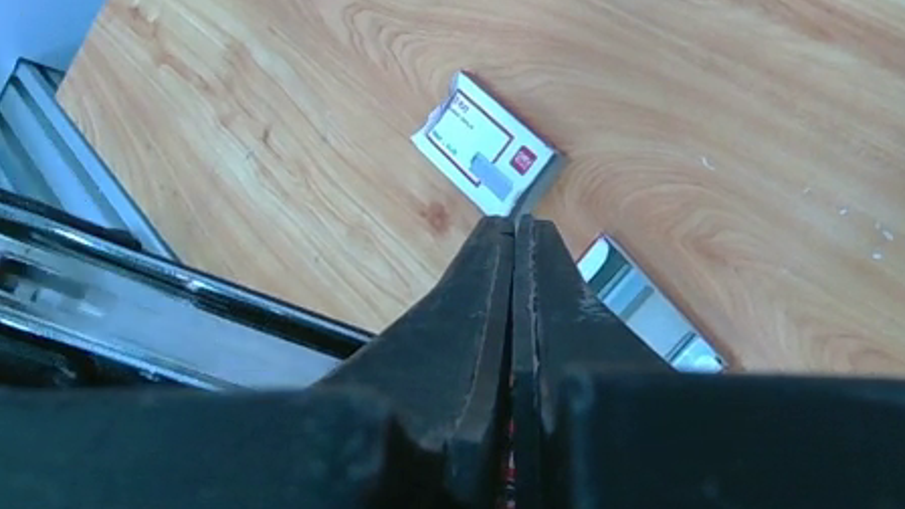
1. Do you know how wide the box near x=493, y=156 is? (Unit: centimetres)
4
